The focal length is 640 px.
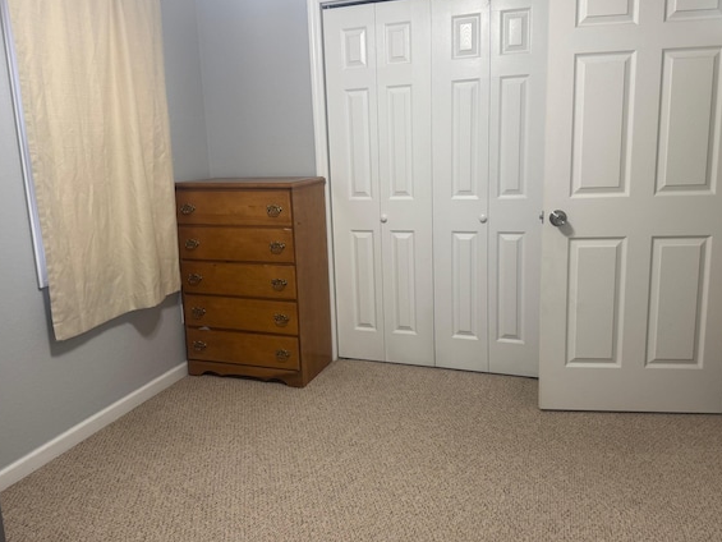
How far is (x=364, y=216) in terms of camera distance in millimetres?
3504

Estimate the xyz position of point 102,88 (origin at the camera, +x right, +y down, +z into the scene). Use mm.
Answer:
(-1113, -785, 2718)

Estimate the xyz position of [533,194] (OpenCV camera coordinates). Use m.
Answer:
(0.85, -0.38, 3.17)

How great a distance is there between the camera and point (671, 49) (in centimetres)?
253

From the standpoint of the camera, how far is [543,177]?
291 cm

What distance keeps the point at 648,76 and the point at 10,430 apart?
2869 mm

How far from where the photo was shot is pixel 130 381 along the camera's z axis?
10.2 feet

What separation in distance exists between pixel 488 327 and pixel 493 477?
1.11 m

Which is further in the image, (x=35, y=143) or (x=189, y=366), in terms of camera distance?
(x=189, y=366)

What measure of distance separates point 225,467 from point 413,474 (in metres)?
0.74

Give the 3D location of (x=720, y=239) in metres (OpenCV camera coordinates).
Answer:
(1.48, -0.13, 2.67)

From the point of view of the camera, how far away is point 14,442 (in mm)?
2483

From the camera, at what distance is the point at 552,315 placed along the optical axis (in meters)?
2.84

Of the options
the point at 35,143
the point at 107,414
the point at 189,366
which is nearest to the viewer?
the point at 35,143

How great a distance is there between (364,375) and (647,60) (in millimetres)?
2006

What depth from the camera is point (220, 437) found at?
110 inches

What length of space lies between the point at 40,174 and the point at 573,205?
216 centimetres

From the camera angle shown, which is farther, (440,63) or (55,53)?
(440,63)

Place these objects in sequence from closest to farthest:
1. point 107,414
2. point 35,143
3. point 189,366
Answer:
point 35,143, point 107,414, point 189,366

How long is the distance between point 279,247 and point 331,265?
1.68ft

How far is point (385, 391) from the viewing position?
323 cm

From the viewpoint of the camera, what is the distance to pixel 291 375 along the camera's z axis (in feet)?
10.8

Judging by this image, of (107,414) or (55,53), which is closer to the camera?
(55,53)
